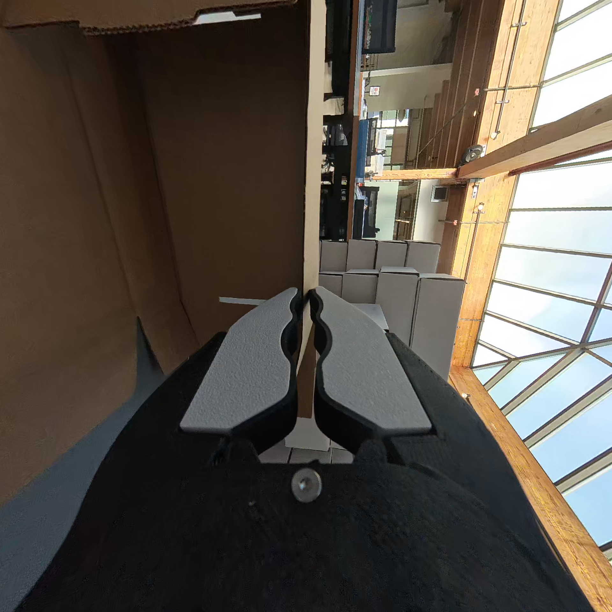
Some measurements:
Operator: Can you tell me which is farther away, the spot at (217, 346) or the spot at (605, 564)?
Robot: My answer is the spot at (605, 564).
Operator: How far does the camera sit from the spot at (24, 272)?
Robot: Roughly 9.8 cm.
Operator: Which is at less depth: the spot at (525, 153) or the spot at (198, 140)?
Robot: That's the spot at (198, 140).
Operator: Find the depth of the spot at (15, 529).
Robot: 10.1 cm from the camera.
Operator: distance camera the spot at (89, 58)
Robot: I'd say 11.5 cm.
Operator: dist the spot at (605, 564) to the spot at (525, 153)?
Robot: Around 514.8 cm, point to point.
